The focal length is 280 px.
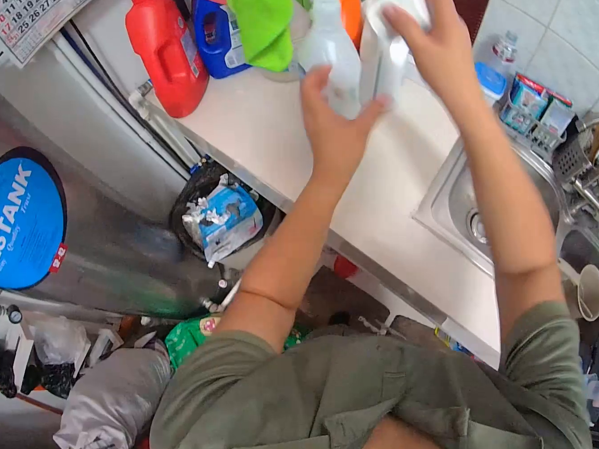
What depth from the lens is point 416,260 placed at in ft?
1.654

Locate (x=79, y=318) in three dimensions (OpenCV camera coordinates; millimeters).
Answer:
(-1026, 441, 920)

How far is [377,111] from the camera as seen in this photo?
268mm

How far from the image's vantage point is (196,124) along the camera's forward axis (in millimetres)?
715

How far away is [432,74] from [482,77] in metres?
0.484

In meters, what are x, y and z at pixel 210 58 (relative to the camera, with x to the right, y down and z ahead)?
(-0.239, -0.443, 0.613)

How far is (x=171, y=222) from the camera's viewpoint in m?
0.958

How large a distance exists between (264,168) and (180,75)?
0.357 meters

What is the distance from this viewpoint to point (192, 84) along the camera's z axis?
1.946 feet

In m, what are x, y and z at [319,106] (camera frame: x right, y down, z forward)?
(0.021, -0.128, 0.279)

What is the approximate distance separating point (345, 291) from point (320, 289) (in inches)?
4.67

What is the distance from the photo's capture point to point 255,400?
0.187 m

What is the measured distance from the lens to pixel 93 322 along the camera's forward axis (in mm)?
986

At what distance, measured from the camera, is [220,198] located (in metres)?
1.025

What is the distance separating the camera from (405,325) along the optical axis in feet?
3.904
